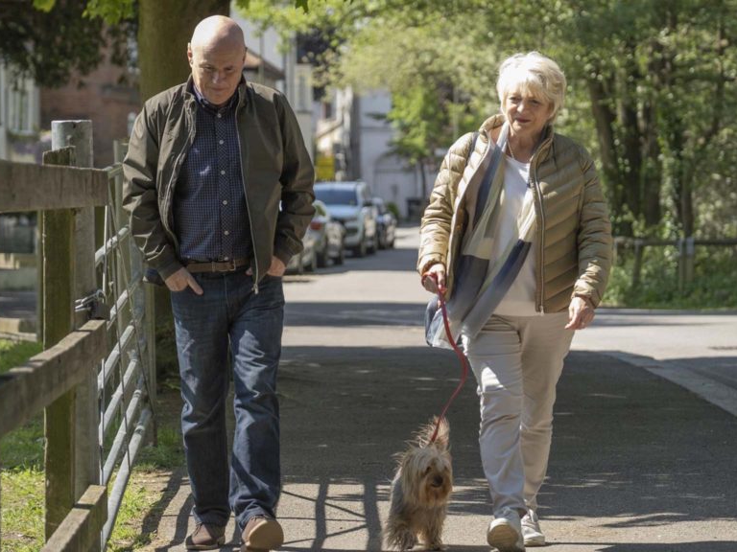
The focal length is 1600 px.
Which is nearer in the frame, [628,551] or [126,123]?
[628,551]

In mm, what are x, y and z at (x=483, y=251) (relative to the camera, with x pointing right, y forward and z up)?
(430, 5991, 92)

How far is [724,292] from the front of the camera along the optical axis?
24487 millimetres

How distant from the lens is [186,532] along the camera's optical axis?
632 centimetres

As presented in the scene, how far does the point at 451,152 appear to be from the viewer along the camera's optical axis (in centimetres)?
606

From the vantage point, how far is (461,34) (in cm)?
2814

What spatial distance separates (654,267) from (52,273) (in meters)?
21.2

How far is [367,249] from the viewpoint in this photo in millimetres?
46688

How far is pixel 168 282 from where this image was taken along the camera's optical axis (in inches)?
228

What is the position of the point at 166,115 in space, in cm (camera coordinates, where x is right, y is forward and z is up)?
(-73, 581, 58)

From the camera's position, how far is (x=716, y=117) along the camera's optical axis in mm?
25377

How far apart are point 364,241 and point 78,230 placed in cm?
3917

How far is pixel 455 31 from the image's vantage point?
93.1 ft

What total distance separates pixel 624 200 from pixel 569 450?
1937 cm

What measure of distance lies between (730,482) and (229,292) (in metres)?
2.76

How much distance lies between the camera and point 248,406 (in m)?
5.84

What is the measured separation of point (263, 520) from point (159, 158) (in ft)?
4.45

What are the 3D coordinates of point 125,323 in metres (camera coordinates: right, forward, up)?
(-1.22, 8.03, -0.24)

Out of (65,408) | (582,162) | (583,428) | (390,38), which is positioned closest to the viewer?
(65,408)

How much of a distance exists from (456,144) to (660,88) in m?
20.1

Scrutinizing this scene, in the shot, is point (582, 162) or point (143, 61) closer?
point (582, 162)

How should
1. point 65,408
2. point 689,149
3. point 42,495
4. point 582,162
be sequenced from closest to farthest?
point 65,408
point 582,162
point 42,495
point 689,149

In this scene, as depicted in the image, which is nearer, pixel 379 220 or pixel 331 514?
pixel 331 514
